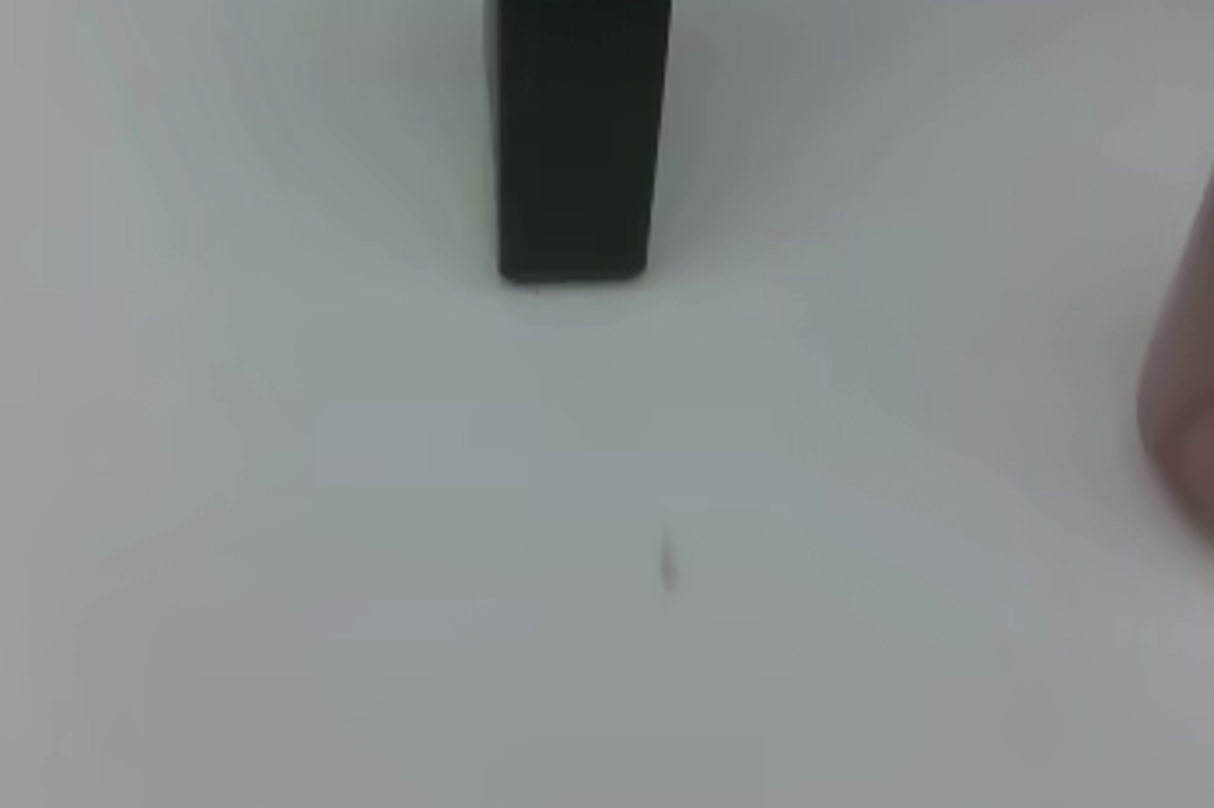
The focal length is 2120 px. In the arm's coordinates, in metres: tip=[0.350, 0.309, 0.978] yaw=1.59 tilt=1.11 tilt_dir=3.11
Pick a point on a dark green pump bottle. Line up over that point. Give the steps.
Dark green pump bottle: pixel (582, 50)
Going straight down, the gripper lands: below the picture
Error right in the picture ≈ 0.021 m
Error up in the picture ≈ 0.222 m
Picture right, in the arm's axes = (cos(yaw), sin(yaw)) = (cos(1.59), sin(1.59)) = (-0.019, 1.000)
Picture up, in the arm's axes = (-sin(yaw), cos(yaw)) = (-1.000, -0.019)
Move = error right × picture right + error up × picture up = 0.021 × (-0.019, 1.000) + 0.222 × (-1.000, -0.019) = (-0.222, 0.017) m
Target = tip + move = (0.350, 0.309) + (-0.222, 0.017) = (0.128, 0.326) m
Distance to move = √((-0.222)² + 0.017²) = 0.223 m
Lined up already (within 0.02 m)? 0.223 ≥ 0.02, so no
